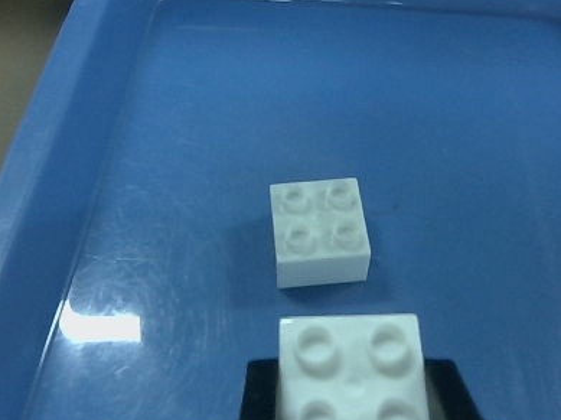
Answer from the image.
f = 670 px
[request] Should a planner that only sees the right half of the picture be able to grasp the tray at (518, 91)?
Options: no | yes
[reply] yes
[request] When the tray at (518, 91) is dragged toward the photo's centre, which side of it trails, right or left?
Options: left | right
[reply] right
